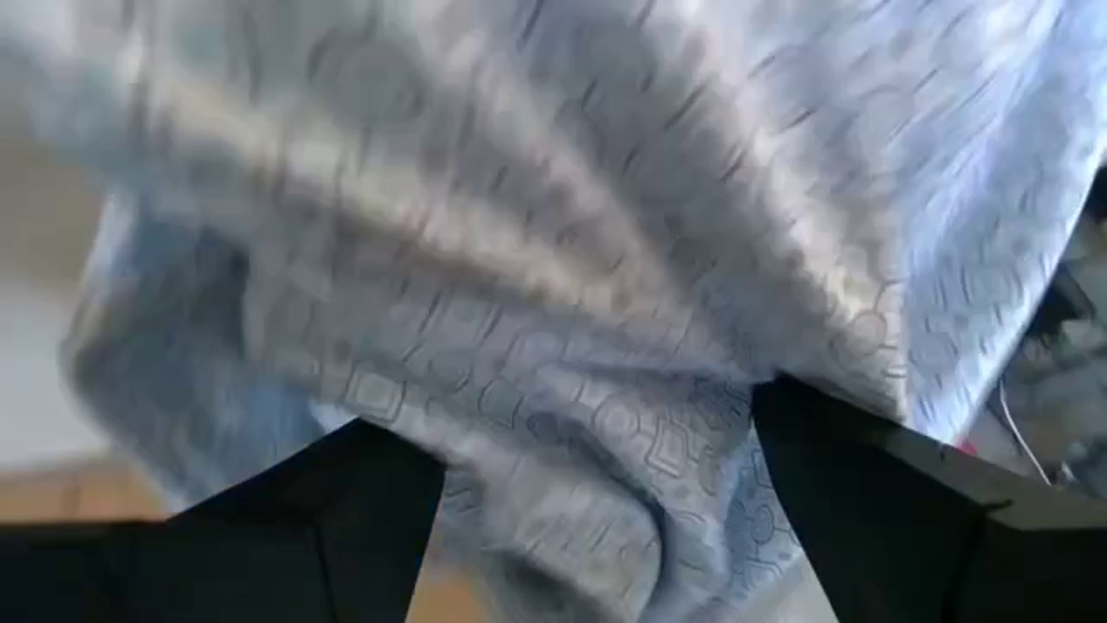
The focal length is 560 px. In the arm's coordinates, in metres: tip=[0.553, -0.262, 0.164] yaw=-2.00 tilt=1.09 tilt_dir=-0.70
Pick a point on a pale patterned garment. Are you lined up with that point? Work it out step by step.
Pale patterned garment: pixel (604, 431)
Going straight down, the gripper lands at: (610, 407)
Error right in the picture ≈ -0.008 m
Error up in the picture ≈ -0.013 m
Picture right, in the arm's axes = (cos(yaw), sin(yaw)) = (cos(-2.00), sin(-2.00)) = (-0.416, -0.909)
Picture up, in the arm's axes = (-sin(yaw), cos(yaw)) = (0.909, -0.416)
Move = error right × picture right + error up × picture up = -0.008 × (-0.416, -0.909) + (-0.013) × (0.909, -0.416) = (-0.008, 0.013) m
New position = tip + move = (0.553, -0.262) + (-0.008, 0.013) = (0.545, -0.249) m
Distance to move = √((-0.008)² + 0.013²) = 0.015 m
Lined up (within 0.02 m)? 0.015 < 0.02, so yes
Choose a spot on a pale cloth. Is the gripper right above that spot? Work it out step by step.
Pale cloth: pixel (571, 260)
Going straight down, the gripper lands at: (610, 407)
Error right in the picture ≈ -0.025 m
Error up in the picture ≈ 0.000 m
Picture right, in the arm's axes = (cos(yaw), sin(yaw)) = (cos(-2.00), sin(-2.00)) = (-0.416, -0.909)
Picture up, in the arm's axes = (-sin(yaw), cos(yaw)) = (0.909, -0.416)
Move = error right × picture right + error up × picture up = -0.025 × (-0.416, -0.909) + 0.000 × (0.909, -0.416) = (0.010, 0.023) m
New position = tip + move = (0.553, -0.262) + (0.010, 0.023) = (0.563, -0.239) m
Distance to move = √(0.010² + 0.023²) = 0.025 m
Lined up (within 0.02 m)? 0.025 ≥ 0.02, so no
